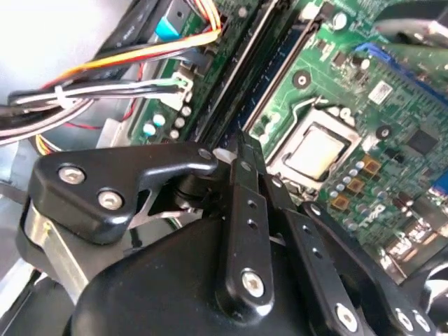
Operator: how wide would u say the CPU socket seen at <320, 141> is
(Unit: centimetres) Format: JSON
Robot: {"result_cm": 5.5}
